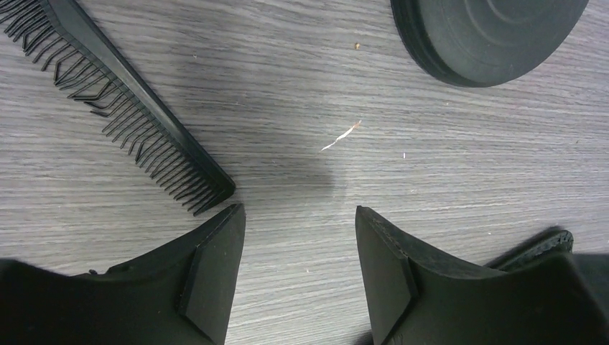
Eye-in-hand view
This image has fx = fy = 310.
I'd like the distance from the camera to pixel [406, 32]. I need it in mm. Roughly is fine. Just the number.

142

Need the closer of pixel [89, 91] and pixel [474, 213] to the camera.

pixel [89, 91]

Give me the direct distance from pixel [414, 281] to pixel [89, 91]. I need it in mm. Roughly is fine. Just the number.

126

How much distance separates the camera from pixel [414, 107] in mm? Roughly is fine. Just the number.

164

